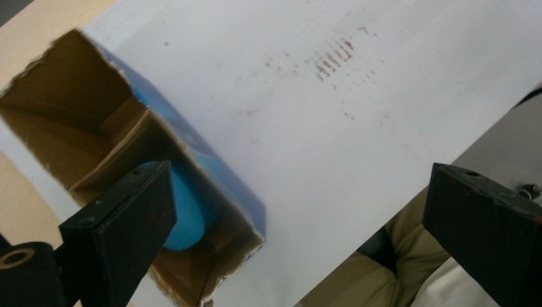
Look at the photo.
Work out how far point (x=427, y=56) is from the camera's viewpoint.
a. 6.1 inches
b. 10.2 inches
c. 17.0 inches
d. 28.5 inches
c. 17.0 inches
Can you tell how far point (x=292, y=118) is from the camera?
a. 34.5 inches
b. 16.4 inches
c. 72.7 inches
b. 16.4 inches
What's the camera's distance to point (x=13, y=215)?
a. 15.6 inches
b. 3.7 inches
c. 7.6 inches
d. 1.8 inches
a. 15.6 inches
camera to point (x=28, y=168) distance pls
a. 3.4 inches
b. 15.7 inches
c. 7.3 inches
b. 15.7 inches
